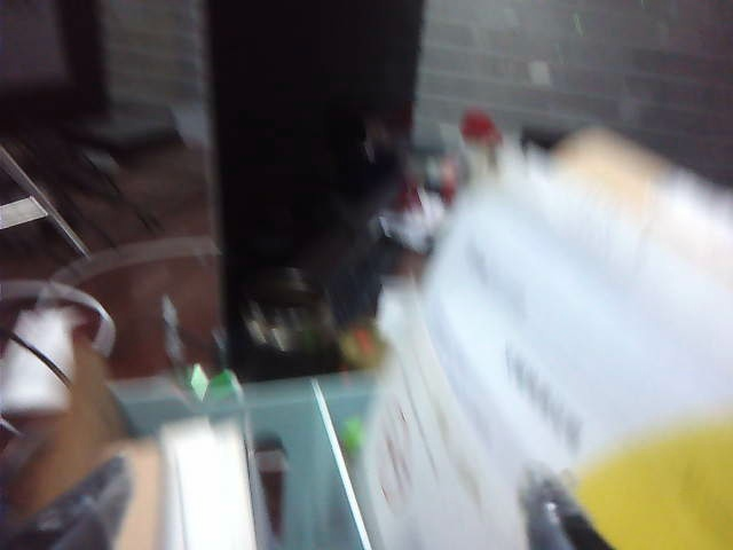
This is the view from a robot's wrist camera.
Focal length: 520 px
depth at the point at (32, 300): 736 mm
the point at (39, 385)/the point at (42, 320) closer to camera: The point at (39, 385)
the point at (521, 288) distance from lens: 235 mm
